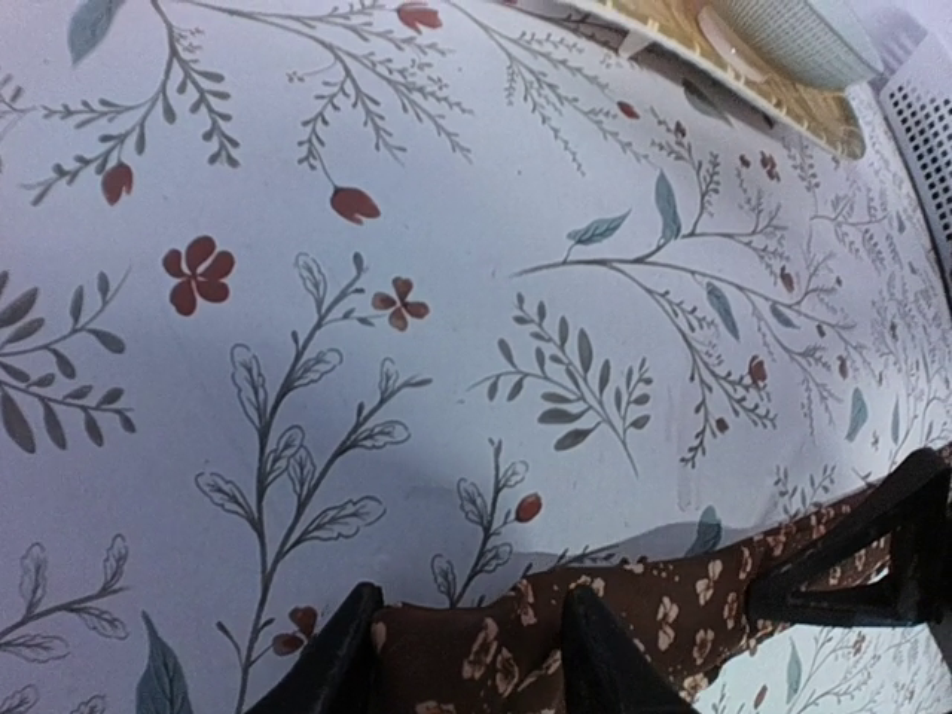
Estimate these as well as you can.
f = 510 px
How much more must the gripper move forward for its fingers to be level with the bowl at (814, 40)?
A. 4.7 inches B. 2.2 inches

A

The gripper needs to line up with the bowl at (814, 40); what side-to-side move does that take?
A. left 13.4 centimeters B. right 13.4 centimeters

B

